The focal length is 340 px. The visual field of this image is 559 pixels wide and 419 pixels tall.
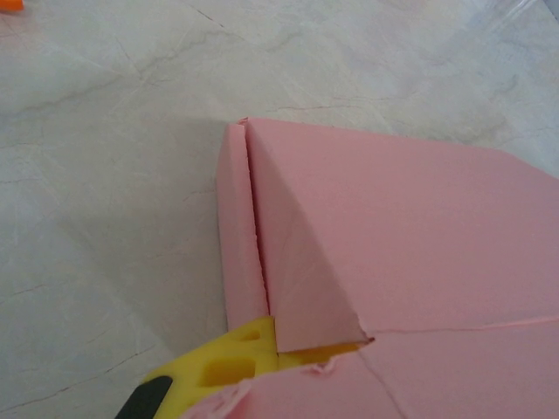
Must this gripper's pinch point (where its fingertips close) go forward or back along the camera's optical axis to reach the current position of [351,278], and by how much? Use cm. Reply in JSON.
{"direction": "back", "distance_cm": 1.9}

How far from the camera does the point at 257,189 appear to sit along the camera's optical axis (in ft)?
0.377

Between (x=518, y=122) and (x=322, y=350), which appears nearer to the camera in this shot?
(x=322, y=350)

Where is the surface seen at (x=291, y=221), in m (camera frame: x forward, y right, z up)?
(0.093, 0.005, -0.003)

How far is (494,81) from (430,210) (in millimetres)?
321

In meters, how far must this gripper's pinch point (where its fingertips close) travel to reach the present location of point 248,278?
0.020

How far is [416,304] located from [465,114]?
10.85 inches

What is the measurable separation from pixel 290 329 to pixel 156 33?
17.6cm

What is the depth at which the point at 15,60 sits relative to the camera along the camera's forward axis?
0.477 ft

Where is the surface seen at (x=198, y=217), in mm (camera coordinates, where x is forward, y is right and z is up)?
(151, -33, -3)

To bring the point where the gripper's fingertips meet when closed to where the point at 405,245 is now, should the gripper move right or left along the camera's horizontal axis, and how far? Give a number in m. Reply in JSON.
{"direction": "right", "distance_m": 0.033}

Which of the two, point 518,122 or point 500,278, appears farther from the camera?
point 518,122

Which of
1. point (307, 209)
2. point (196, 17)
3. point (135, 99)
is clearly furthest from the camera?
point (196, 17)

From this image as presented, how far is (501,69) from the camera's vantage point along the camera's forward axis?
36.3cm

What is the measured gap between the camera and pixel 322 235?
84 mm

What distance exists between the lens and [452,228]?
103 millimetres

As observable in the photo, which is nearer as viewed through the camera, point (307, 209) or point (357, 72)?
point (307, 209)

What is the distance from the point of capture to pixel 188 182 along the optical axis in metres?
0.156

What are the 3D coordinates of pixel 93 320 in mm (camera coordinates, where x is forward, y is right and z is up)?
(119, -63, -39)

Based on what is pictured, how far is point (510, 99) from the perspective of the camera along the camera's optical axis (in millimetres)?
342

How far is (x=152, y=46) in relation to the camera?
180 millimetres

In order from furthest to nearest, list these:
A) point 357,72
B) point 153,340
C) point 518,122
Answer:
point 518,122, point 357,72, point 153,340

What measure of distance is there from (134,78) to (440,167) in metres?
0.148

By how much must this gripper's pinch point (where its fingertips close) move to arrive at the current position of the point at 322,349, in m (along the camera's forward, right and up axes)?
(-0.022, 0.009, 0.006)

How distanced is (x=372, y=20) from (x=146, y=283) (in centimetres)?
28.1

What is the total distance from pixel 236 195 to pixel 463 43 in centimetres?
35.4

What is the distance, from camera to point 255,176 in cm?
11.8
